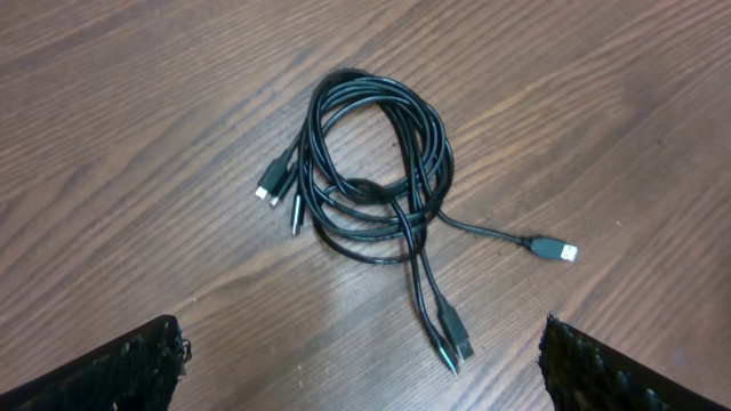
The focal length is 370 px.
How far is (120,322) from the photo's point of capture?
0.820 ft

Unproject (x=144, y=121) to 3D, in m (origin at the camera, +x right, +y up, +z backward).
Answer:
(-0.163, 0.062, -0.271)

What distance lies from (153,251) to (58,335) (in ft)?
0.256

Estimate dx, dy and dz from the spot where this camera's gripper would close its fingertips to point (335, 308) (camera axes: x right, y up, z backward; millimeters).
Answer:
(-22, -42, -177)

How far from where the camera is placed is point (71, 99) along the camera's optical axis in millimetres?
265

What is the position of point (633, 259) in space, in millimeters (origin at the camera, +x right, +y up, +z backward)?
(227, -46, -313)

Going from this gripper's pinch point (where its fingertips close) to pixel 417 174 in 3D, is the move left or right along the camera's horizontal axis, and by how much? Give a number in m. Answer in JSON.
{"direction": "right", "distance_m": 0.040}

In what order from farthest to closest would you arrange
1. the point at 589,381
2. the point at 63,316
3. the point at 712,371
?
the point at 712,371 > the point at 63,316 > the point at 589,381

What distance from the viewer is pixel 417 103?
284mm

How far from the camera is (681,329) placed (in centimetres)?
31.1

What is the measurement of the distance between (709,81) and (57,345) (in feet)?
1.908

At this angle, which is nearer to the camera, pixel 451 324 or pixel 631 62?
pixel 451 324

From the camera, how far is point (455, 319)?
0.276m

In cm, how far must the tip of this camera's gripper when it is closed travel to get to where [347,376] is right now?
19.4

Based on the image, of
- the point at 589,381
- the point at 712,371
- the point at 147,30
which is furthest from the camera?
the point at 712,371

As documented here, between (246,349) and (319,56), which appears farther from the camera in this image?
(319,56)

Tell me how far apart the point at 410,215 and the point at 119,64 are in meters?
0.243

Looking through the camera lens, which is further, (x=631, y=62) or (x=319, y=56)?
(x=631, y=62)

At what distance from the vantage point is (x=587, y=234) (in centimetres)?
31.0

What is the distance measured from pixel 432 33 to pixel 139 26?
0.759ft

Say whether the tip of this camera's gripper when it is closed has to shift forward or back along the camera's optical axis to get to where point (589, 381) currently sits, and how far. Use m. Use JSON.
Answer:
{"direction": "back", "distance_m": 0.019}

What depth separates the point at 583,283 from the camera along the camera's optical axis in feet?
0.996

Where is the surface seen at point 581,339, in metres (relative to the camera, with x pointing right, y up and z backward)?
(0.047, -0.029, -0.080)

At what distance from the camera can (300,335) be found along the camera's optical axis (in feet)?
0.873

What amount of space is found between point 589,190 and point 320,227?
0.232m

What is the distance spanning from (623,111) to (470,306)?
22.7 cm

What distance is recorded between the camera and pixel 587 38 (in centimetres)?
33.7
